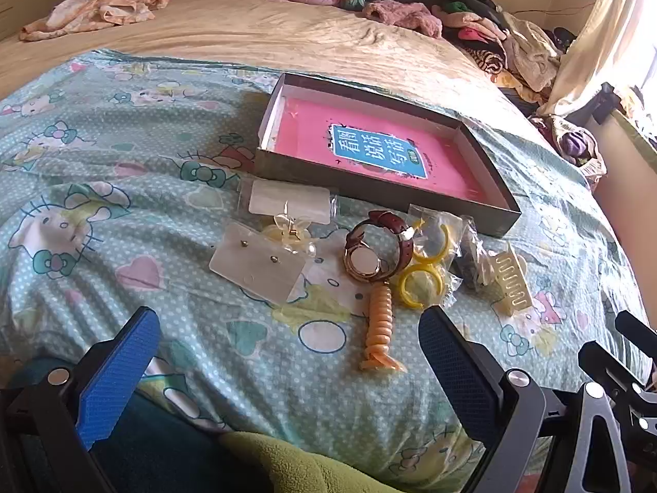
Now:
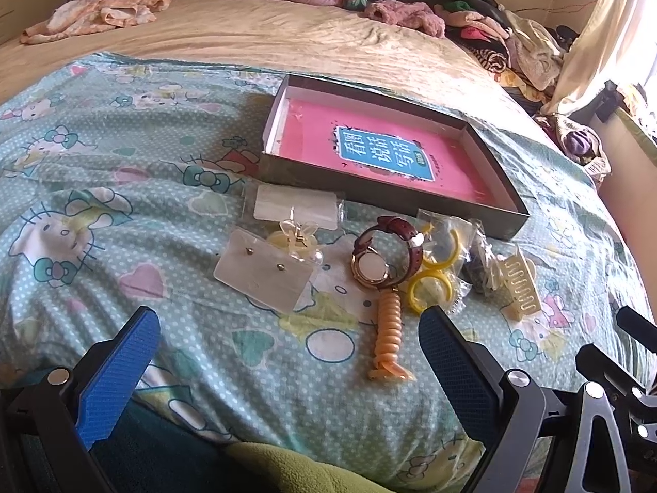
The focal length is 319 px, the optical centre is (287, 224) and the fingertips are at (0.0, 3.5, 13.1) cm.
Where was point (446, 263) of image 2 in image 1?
[437, 257]
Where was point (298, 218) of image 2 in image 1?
[292, 212]
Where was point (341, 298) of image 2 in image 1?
[334, 290]
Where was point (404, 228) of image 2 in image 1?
[394, 222]
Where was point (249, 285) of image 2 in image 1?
[243, 276]
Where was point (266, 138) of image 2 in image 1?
[262, 135]
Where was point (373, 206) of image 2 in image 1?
[366, 202]
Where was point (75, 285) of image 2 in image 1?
[73, 277]
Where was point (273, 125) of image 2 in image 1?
[269, 122]
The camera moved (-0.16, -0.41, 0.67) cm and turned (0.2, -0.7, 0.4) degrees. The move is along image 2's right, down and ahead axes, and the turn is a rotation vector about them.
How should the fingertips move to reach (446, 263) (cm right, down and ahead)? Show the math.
Same point in image 1: (437, 257)
Lens distortion: too large to triangulate
Depth by eye ≈ 22.3 cm
Right of the camera ≈ 12.3 cm
Down from the camera ≈ 3.0 cm
From the fingertips = (right, down, depth) − fingertips = (12.3, 3.0, 22.3) − (0.0, 3.5, 13.1) = (12.3, -0.5, 9.2) cm
Would the fingertips close on that exact spot? no
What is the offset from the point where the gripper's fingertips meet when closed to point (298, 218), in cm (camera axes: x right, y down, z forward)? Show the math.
Same point in image 1: (292, 212)
Lens distortion: small
With the camera's turn undone = (292, 212) rotated by (-0.2, 0.7, -0.4) degrees = (296, 213)
Disparity in y = 213 − 218 = -5 px, too small to triangulate
Depth by eye ≈ 26.0 cm
Right of the camera = (x − centre x) × depth / focal length = (298 − 287) × 26.0 / 319 = 0.9 cm
Down from the camera = (y − centre y) × depth / focal length = (218 − 224) × 26.0 / 319 = -0.5 cm
From the fingertips = (right, down, depth) − fingertips = (0.9, -0.5, 26.0) − (0.0, 3.5, 13.1) = (0.9, -4.0, 12.9) cm
Would the fingertips close on that exact spot? no
